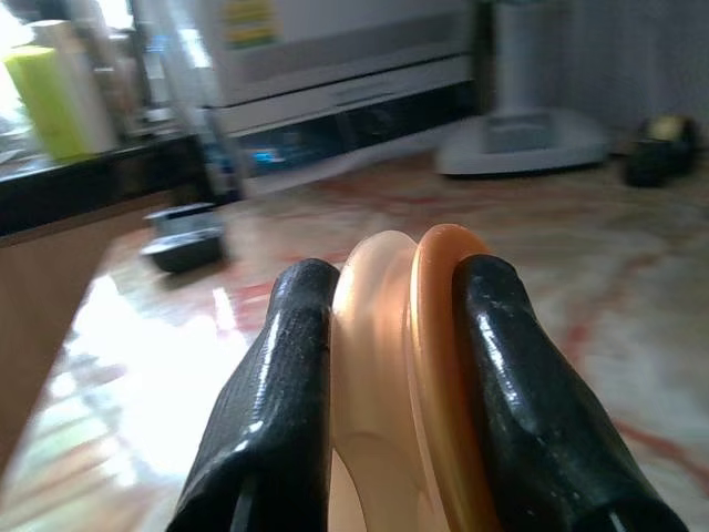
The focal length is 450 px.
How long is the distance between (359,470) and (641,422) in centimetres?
22.8

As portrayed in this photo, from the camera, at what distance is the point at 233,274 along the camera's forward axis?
50.7cm

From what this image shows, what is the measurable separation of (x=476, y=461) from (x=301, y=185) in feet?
2.499

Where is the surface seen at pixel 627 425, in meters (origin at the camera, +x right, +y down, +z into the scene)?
(0.146, 0.087, 0.240)

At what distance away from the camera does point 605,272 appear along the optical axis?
0.386m

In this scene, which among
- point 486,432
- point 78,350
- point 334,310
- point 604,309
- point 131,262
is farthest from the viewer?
point 131,262

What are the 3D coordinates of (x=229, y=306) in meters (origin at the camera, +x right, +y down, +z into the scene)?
(-0.124, 0.042, 0.441)

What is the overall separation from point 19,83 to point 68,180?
20.0 cm

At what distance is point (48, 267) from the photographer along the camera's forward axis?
87.5 cm

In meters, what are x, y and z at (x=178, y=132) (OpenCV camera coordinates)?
(-0.370, -0.274, 0.935)

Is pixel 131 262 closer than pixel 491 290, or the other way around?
pixel 491 290

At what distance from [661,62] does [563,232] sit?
43.2 cm

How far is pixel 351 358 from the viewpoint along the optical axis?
0.267 feet

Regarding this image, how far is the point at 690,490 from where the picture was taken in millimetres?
204

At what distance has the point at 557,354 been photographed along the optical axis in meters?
0.067

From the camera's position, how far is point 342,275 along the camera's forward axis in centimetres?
9.9

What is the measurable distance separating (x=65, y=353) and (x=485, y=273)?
17.60 inches

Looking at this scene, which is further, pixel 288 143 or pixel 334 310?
pixel 288 143

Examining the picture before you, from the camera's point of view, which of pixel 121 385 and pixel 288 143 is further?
pixel 288 143

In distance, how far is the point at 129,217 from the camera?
0.902 metres

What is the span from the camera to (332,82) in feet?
2.841

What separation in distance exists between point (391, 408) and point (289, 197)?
27.82 inches

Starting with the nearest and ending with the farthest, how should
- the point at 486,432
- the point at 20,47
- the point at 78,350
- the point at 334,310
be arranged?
the point at 486,432 → the point at 334,310 → the point at 78,350 → the point at 20,47
